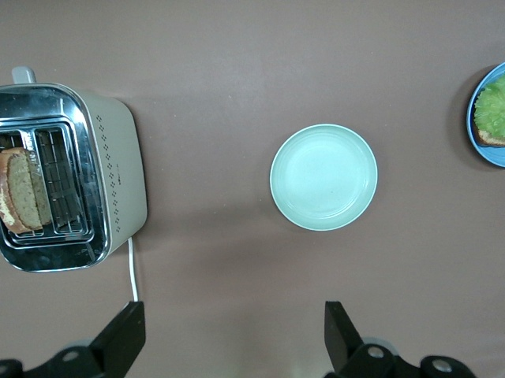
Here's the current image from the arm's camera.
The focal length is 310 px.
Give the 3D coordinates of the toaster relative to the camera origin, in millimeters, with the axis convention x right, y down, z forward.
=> (-225, -74, 384)
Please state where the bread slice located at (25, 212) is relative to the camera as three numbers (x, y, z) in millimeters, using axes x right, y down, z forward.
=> (-283, 24, 373)
